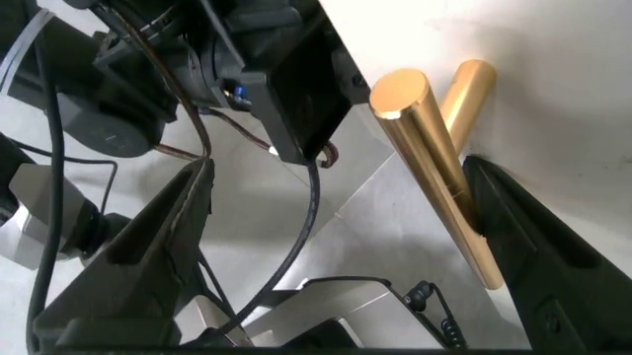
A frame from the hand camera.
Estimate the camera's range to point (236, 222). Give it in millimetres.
~764 mm
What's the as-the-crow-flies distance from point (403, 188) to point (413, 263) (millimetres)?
~190 mm
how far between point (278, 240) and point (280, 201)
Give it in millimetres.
~139 mm
